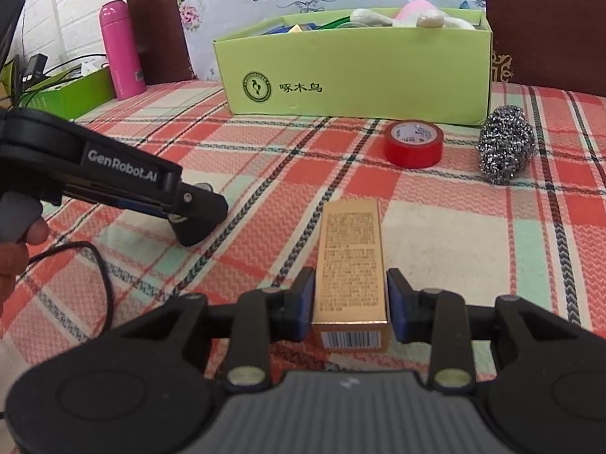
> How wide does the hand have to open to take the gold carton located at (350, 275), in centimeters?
Probably around 2.6 centimeters.
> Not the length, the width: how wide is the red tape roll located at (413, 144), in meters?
Around 0.045 meters across.
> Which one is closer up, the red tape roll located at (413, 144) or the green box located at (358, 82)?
It looks like the red tape roll is nearer.
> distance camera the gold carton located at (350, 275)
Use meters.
Estimated at 0.127 meters.
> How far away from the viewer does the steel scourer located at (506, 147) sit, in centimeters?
The camera is 22.5 centimeters from the steel scourer located at (506, 147).
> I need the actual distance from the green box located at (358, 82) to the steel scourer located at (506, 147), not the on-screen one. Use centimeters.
Roughly 15.0 centimeters.
